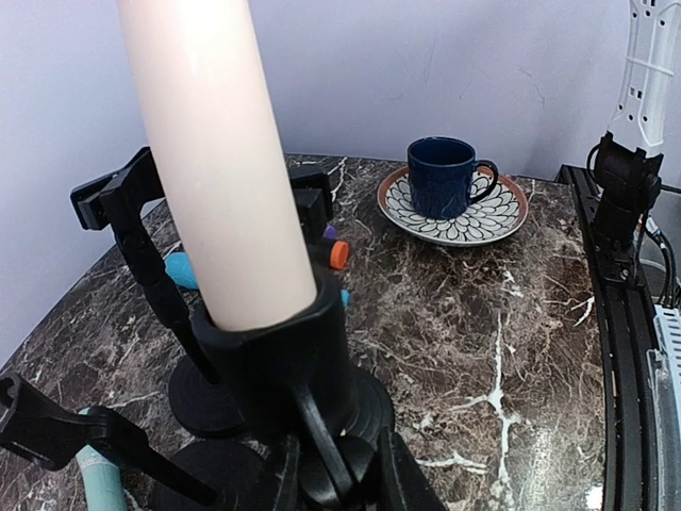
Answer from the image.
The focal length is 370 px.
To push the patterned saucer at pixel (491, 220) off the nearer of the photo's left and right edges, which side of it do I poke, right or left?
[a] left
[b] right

[a]

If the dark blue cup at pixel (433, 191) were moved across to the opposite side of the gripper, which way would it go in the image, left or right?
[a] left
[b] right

[a]

